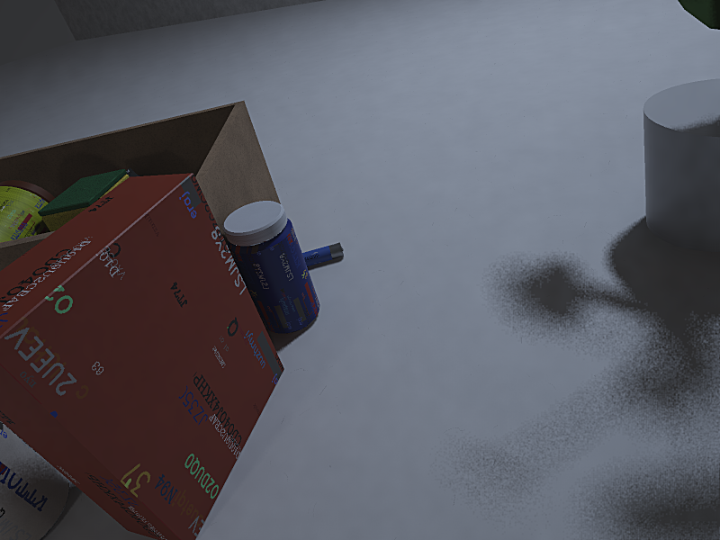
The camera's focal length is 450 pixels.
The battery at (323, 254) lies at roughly 565 millimetres from the camera.
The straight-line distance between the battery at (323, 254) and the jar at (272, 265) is 145 millimetres.
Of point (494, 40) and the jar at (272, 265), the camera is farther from point (494, 40).
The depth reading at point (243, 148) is 571 millimetres.
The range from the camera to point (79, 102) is 1802 millimetres.
